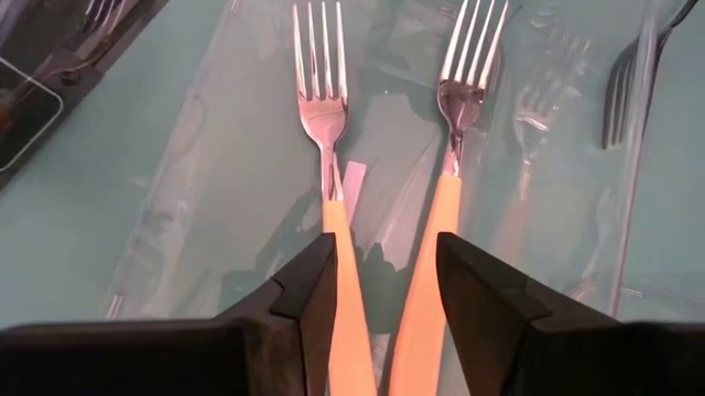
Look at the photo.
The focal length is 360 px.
Q: How far away does point 399,290 sit from the point where this was shot in mm?
A: about 169 mm
Q: how far point 362,215 from point 264,290
Report lengths in mm.
A: about 104 mm
Q: What's the distance to point 264,290 from the camera position in mm?
A: about 71 mm
